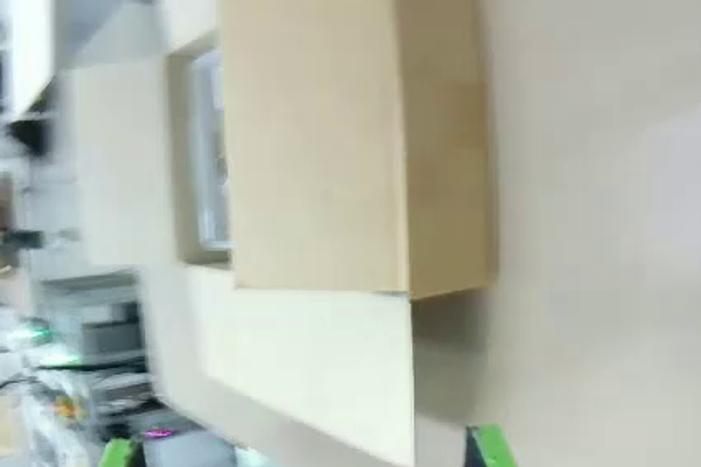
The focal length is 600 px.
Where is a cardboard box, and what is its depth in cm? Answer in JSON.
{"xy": [355, 89], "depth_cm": 38.3}
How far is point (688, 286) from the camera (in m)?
0.312
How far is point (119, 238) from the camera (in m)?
0.722
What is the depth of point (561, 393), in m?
0.401
